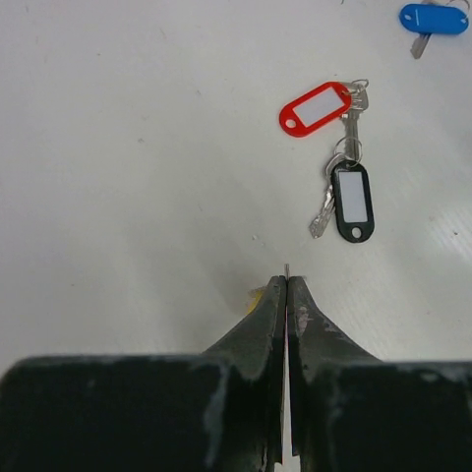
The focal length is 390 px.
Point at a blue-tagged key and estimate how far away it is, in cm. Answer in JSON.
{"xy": [433, 18], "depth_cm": 26.0}
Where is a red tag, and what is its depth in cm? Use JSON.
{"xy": [315, 106], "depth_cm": 22.7}
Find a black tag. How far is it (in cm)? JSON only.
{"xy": [352, 201], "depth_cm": 21.7}
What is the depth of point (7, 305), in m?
0.173
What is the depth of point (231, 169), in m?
0.210
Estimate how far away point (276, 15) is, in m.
0.242
